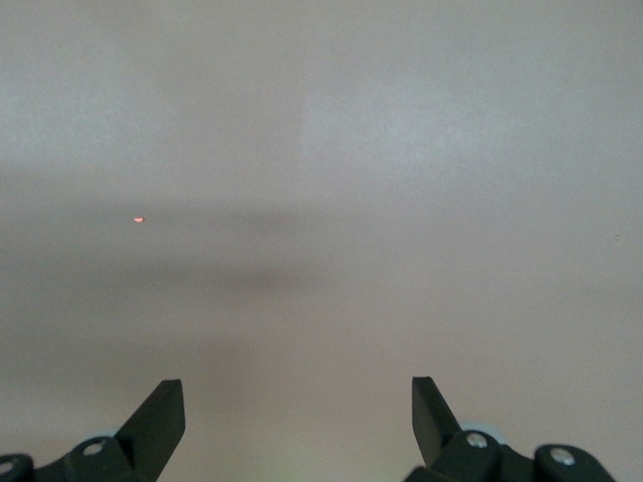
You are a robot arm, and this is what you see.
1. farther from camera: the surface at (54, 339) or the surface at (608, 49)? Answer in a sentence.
Between the surface at (54, 339) and the surface at (608, 49), the object deeper in the scene is the surface at (54, 339).
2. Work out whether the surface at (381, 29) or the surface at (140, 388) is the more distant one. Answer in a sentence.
Of the surface at (381, 29) and the surface at (140, 388), the one with the larger depth is the surface at (140, 388).
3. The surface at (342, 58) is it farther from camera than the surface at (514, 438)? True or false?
false
